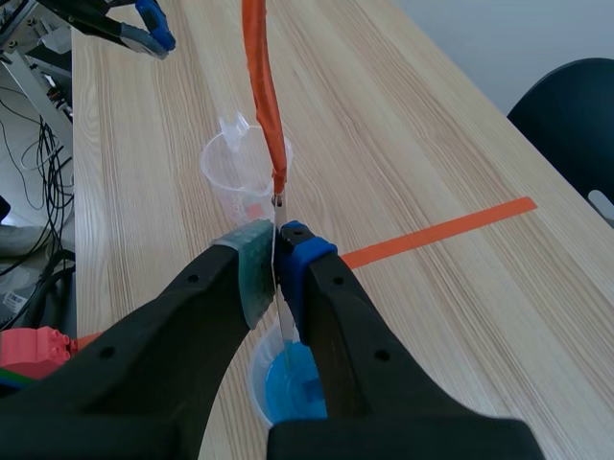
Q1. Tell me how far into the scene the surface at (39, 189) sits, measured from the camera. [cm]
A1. 135.4 centimetres

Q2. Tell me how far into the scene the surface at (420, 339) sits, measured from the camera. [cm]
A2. 37.0 centimetres

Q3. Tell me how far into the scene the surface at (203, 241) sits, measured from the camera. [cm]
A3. 44.0 centimetres

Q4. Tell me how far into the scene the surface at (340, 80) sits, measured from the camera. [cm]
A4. 60.5 centimetres

